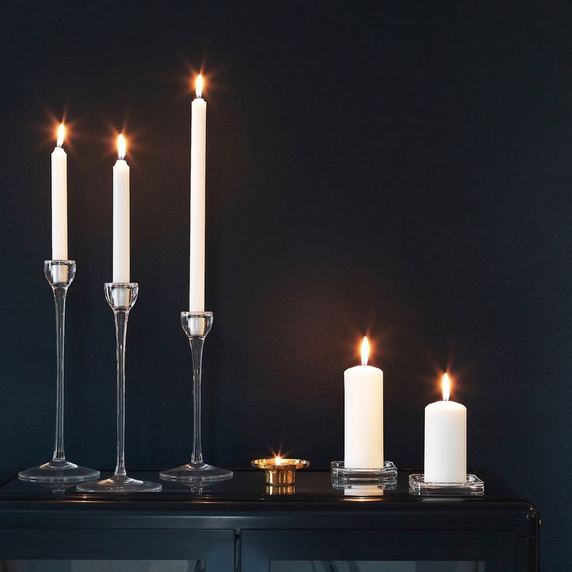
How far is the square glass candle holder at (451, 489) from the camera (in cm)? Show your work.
Edge pixels: (408, 484), (484, 485)
Real size ≈ 10.3 cm
Size in the image = √((484 − 408)² + (485 − 484)²) = 76 px
Focal length ≈ 1290 px
Distance = focal length × real size / size in the image = 1290 × 10.3 / 76 = 174.8 cm
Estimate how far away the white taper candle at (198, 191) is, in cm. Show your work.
Edge pixels: (199, 73), (196, 312)
Real size ≈ 34.7 cm
Size in the image = √((199 − 196)² + (312 − 73)²) = 239 px
Distance = focal length × real size / size in the image = 1290 × 34.7 / 239 = 187.3 cm
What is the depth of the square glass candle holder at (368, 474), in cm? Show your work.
Edge pixels: (330, 473), (397, 471)
Real size ≈ 9.3 cm
Size in the image = √((397 − 330)² + (473 − 471)²) = 67 px
Distance = focal length × real size / size in the image = 1290 × 9.3 / 67 = 179.1 cm
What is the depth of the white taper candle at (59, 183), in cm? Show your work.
Edge pixels: (58, 125), (60, 261)
Real size ≈ 19.7 cm
Size in the image = √((60 − 58)² + (261 − 125)²) = 136 px
Distance = focal length × real size / size in the image = 1290 × 19.7 / 136 = 186.9 cm
